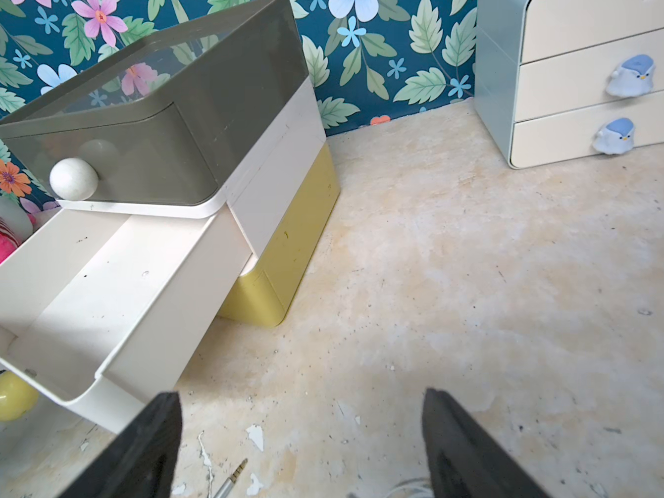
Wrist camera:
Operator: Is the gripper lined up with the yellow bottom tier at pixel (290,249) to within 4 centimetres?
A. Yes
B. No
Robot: B. No
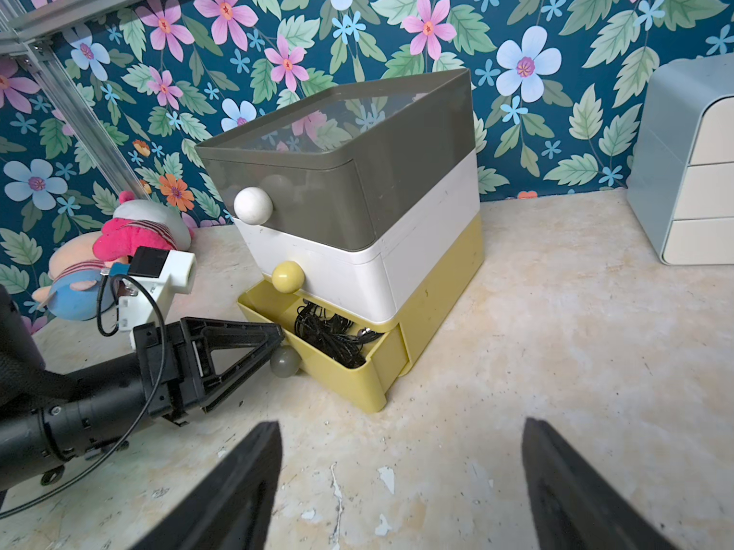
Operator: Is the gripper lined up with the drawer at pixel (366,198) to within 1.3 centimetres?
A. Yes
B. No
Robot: B. No
